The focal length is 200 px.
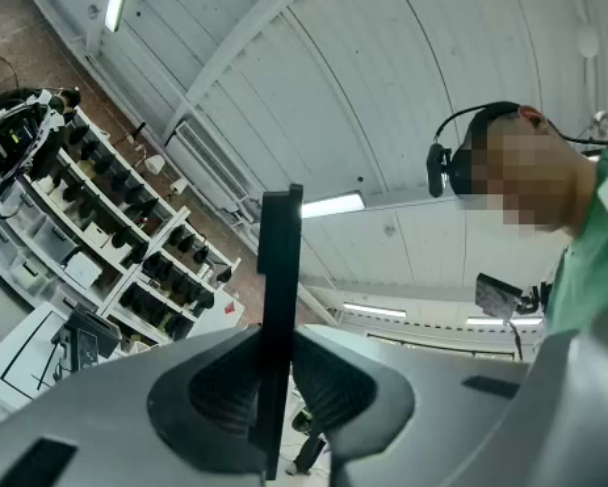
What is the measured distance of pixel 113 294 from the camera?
4.963 ft

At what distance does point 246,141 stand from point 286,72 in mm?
1024

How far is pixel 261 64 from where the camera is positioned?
1.39 metres

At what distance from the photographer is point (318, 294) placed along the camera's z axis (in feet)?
16.38

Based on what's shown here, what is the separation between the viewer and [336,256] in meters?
3.49

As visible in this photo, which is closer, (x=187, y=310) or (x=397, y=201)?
(x=397, y=201)

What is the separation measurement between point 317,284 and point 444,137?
359.6cm

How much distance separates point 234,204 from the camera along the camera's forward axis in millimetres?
2832

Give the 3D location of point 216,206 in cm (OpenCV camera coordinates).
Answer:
(-147.1, -61.2, 308.6)

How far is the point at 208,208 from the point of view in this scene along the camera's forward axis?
309.5 centimetres

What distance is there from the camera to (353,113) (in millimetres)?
1532

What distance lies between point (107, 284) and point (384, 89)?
367.3cm

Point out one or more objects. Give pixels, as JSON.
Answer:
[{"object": "black headset", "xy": [443, 160]}]

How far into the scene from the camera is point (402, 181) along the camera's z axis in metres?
1.89

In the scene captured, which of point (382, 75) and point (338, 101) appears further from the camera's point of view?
point (338, 101)

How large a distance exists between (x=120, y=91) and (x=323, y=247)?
430.9 cm

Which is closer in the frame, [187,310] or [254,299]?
[187,310]

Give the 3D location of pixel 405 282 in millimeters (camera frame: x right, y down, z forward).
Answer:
(1713, 675, 3258)
